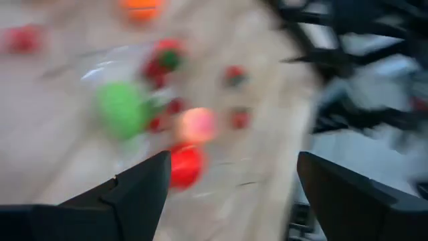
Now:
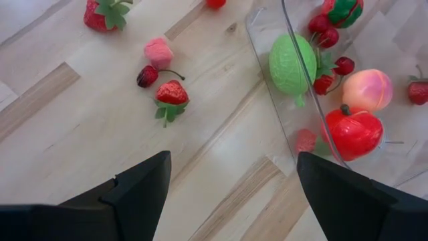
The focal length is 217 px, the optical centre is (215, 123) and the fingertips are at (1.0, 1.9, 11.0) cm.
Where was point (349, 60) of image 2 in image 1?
[179, 100]
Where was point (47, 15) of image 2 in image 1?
out of view
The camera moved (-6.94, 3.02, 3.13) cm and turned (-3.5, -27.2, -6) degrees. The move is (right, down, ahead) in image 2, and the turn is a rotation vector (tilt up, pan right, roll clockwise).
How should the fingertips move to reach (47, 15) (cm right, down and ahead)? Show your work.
Same point in image 1: out of view, so can't triangulate
Estimated depth ≈ 22.1 cm
Right of the camera ≈ -17.4 cm
Down from the camera ≈ -11.2 cm
From the fingertips = (right, down, depth) - fingertips = (-17.4, -11.2, 22.1) - (1.0, 1.9, 11.0) = (-18.4, -13.1, 11.1) cm
Is that point where the fingertips would close? no
